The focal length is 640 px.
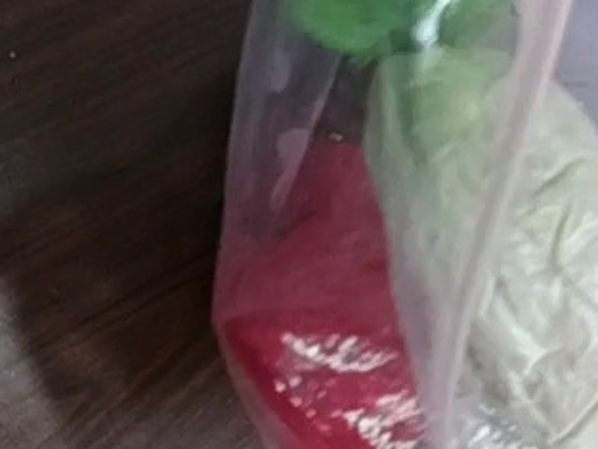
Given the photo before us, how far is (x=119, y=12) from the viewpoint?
27.7cm

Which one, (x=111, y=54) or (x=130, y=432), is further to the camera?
(x=111, y=54)

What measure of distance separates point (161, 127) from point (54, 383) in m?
0.117

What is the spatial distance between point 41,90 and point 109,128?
3.4 cm

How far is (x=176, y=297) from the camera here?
0.265m

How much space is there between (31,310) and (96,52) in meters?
0.112

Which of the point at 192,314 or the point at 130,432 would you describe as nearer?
the point at 130,432

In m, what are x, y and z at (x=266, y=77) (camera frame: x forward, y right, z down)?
(0.305, -0.017, -0.070)

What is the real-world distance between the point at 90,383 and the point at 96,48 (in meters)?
0.139

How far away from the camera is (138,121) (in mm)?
272

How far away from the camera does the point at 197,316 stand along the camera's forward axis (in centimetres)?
26.7

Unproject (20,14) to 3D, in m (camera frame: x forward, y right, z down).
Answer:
(0.251, -0.123, -0.088)

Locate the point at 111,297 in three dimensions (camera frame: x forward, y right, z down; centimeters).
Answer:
(24.9, -7.5, 2.8)

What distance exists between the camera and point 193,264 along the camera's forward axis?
10.70 inches

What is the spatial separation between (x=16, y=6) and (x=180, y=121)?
0.091m

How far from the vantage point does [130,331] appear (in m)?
0.251

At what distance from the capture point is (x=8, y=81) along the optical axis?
244 millimetres

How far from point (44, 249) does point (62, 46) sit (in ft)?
0.285

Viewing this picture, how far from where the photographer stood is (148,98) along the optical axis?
27.7 centimetres

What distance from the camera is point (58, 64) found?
0.842 feet
